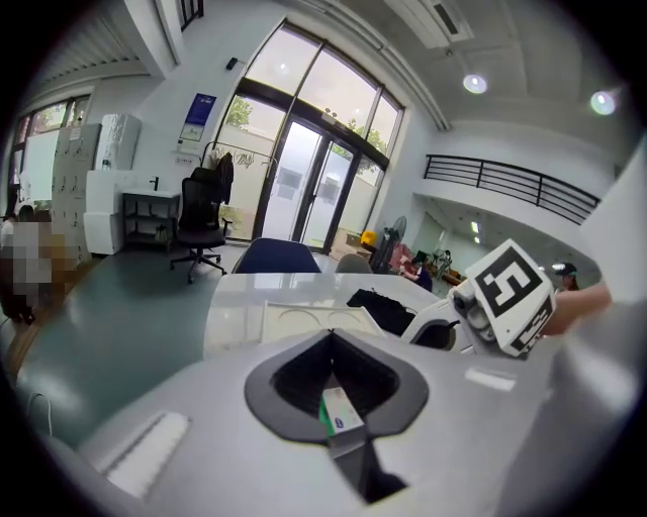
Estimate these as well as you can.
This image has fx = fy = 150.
For this image, determine the depth of the surface at (307, 194). 2.67 m.
Which is closer to where the photo was taken from, the surface at (269, 171) or the surface at (274, 226)? The surface at (269, 171).
Is the distance from the camera to the surface at (262, 176) smaller than the distance from the camera to the surface at (418, 229)? Reply YES or NO. YES.
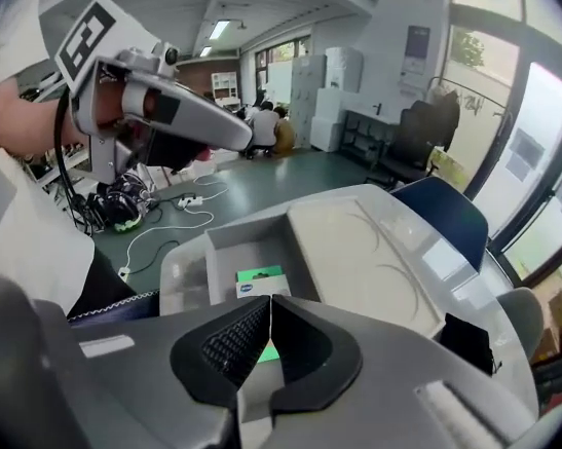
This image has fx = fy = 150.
For this image, determine the depth of the surface at (344, 269). 0.18 m.
Which is closer to where the photo was taken from, the surface at (224, 246) or the surface at (342, 118)? The surface at (224, 246).
Is the distance from the camera to the surface at (176, 92) smaller than the distance from the camera to the surface at (350, 146)? Reply YES or NO. YES.
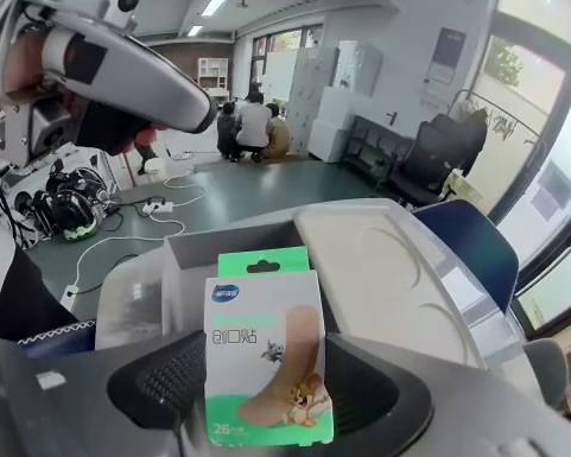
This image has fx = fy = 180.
For this image, determine the depth of the surface at (405, 272). 0.17 m.
Which is closer to where the photo was taken from, the surface at (303, 121) or the surface at (354, 109)? The surface at (354, 109).
Is the distance from the camera to the surface at (404, 148) smaller than the distance from the camera to the surface at (389, 177)? Reply YES or NO. NO.
